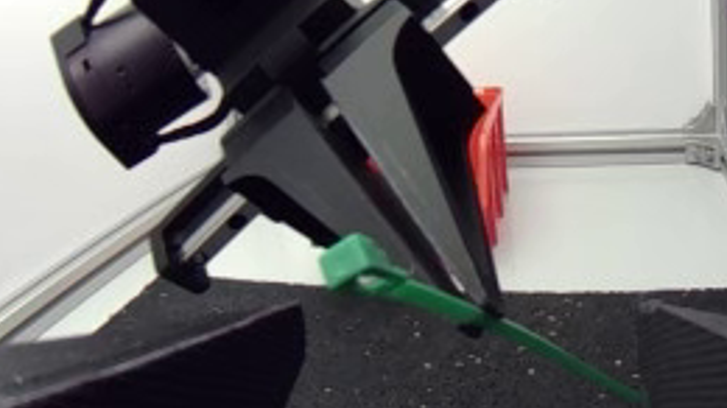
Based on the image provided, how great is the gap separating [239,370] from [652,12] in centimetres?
80.7

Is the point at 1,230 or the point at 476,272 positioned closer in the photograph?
the point at 476,272

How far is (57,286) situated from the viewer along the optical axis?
1.996 feet

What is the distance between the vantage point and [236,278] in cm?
64.8

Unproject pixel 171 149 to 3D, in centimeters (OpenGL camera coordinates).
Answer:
(-27.4, 7.3, -87.1)

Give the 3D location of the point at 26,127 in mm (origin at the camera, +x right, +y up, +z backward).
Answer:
(-372, 74, -622)

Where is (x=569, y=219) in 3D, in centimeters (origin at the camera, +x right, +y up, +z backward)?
(22.1, -1.9, -66.1)

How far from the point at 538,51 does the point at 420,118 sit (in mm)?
710

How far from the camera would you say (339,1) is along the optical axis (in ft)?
0.597

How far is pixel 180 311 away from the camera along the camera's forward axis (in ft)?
1.850

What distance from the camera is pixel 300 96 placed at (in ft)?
0.617

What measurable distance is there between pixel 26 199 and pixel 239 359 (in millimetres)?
641

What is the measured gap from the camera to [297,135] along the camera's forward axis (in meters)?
0.169

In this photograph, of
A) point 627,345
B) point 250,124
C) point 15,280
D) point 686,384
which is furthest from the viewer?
point 15,280

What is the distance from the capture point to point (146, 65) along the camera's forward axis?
24.4cm

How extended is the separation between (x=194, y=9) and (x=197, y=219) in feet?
0.233

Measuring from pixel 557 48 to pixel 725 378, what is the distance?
794 mm

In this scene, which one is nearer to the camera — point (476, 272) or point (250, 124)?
point (476, 272)

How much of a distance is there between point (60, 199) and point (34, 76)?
140 millimetres

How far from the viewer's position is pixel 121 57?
24.3 centimetres

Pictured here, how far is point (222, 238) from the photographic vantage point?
206mm

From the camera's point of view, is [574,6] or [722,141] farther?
[574,6]

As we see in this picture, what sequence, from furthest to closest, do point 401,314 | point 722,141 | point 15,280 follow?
point 722,141 → point 15,280 → point 401,314
